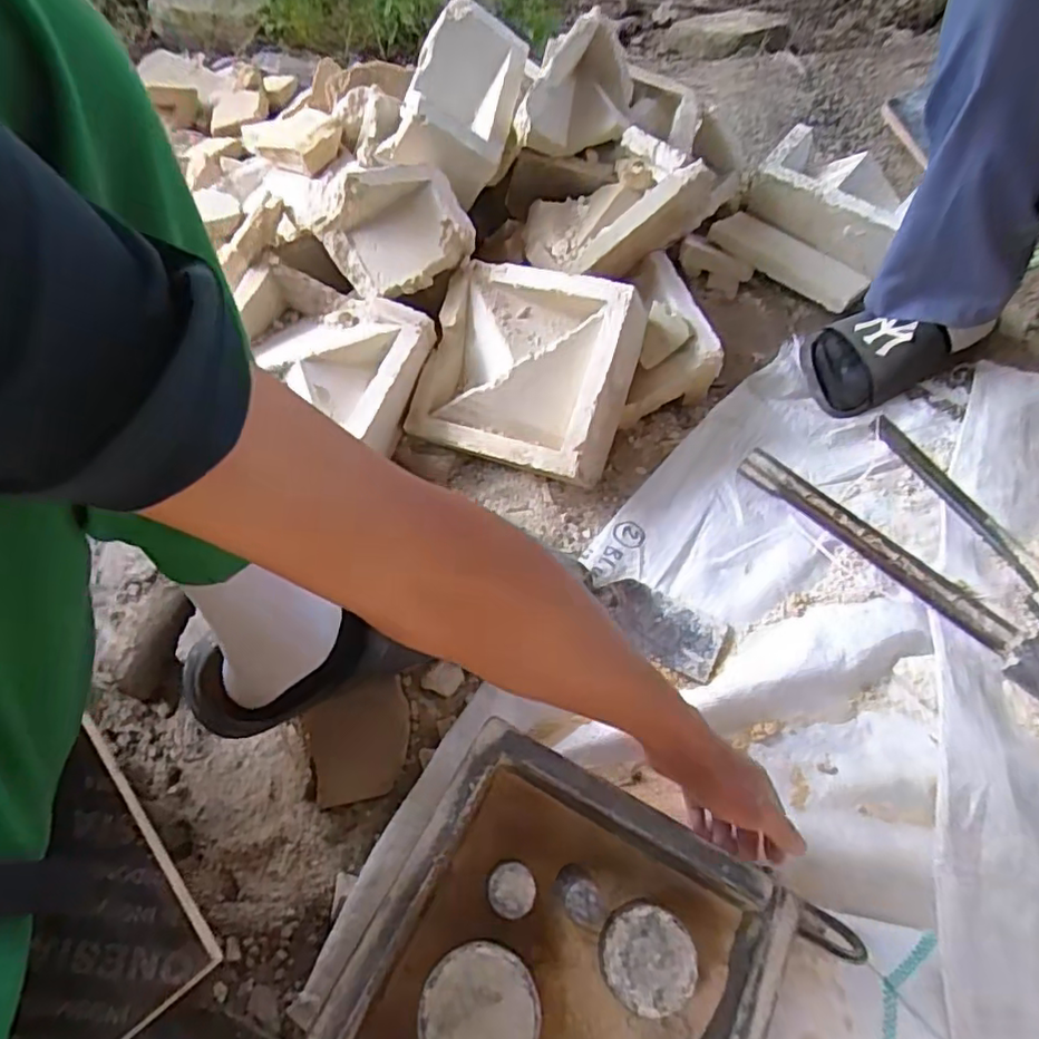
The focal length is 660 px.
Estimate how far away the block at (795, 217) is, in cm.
84.7
